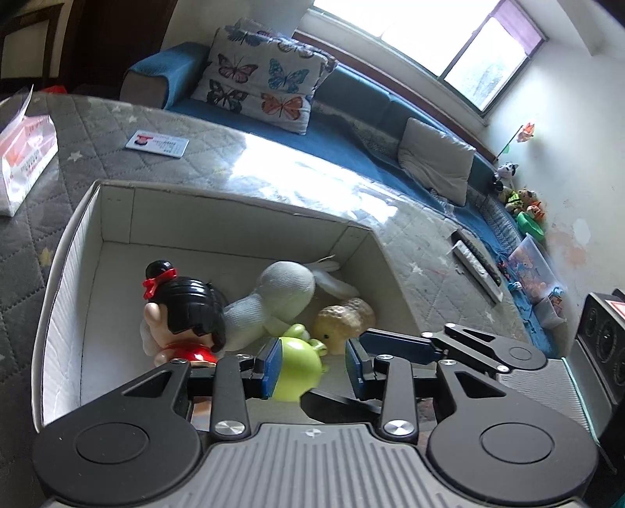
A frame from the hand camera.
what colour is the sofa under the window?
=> blue
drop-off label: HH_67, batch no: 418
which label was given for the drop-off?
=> The drop-off label is HH_67.
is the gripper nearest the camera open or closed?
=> open
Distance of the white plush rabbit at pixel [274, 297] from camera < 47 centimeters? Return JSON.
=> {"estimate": true}
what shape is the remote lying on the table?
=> It's a long, thin bar.
